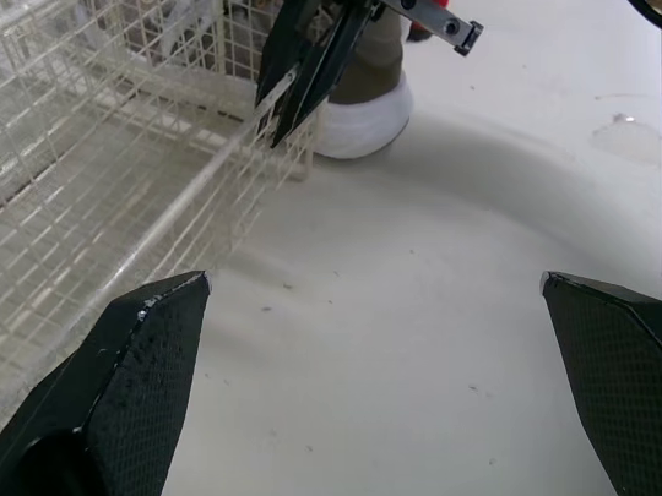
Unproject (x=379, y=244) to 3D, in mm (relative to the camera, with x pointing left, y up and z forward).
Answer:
(-28, 2, 282)

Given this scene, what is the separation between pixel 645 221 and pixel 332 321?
0.773ft

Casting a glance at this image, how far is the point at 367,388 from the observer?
22.8cm

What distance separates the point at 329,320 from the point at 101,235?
0.430 feet

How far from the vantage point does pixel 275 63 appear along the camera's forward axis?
8.37 inches

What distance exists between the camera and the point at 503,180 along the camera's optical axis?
330 millimetres

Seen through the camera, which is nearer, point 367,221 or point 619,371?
point 619,371

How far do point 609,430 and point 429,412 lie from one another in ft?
0.506

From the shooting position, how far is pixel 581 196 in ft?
1.092

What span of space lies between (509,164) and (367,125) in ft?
0.363

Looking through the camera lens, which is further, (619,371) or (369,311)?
(369,311)

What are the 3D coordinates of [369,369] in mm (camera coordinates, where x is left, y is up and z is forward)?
(-19, -59, 234)

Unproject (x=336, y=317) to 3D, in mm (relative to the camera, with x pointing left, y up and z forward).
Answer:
(-3, -36, 249)

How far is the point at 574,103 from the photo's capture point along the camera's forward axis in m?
0.404

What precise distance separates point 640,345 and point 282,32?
0.186 m

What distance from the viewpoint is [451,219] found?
0.301m

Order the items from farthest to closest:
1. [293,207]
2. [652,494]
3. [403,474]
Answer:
[293,207], [403,474], [652,494]

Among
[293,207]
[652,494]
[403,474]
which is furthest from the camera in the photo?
[293,207]

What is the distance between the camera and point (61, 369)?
0.064 meters

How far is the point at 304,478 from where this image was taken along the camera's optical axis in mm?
201

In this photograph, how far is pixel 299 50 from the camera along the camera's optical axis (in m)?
0.211

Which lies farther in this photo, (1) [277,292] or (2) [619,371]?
(1) [277,292]
